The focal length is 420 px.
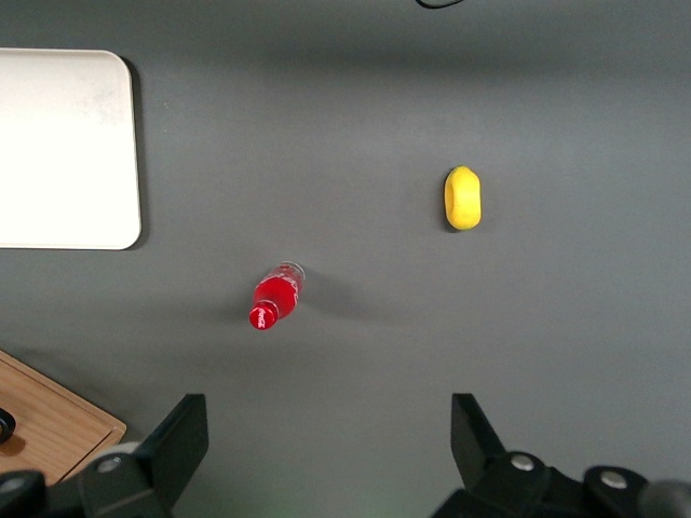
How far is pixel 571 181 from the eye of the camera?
59.3cm

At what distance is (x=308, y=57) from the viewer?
562mm

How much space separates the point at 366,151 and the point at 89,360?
20.76 inches

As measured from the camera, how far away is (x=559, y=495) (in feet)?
0.303

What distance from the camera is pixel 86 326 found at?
625 millimetres

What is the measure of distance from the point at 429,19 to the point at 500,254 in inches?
13.35

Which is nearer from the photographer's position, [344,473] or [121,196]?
[121,196]

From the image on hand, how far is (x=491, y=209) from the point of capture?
1.963ft

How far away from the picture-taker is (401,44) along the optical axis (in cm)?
56.0

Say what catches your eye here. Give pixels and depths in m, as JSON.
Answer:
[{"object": "red bottle", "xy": [275, 298], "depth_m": 0.463}, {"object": "cabinet", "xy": [43, 426], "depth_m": 0.560}, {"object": "yellow lemon", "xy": [464, 199], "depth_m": 0.546}]

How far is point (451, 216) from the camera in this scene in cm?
56.3

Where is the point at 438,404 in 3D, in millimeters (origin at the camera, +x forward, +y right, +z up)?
(650, 138, -227)

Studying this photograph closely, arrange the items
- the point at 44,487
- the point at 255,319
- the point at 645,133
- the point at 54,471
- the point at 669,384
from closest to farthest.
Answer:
the point at 44,487 → the point at 255,319 → the point at 54,471 → the point at 645,133 → the point at 669,384

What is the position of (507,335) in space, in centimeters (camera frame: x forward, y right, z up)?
(63.1, 23.9, -11.5)

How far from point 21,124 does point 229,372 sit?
0.458 m

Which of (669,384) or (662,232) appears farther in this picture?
(669,384)

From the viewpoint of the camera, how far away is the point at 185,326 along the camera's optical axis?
24.64 inches

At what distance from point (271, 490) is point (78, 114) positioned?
2.096ft
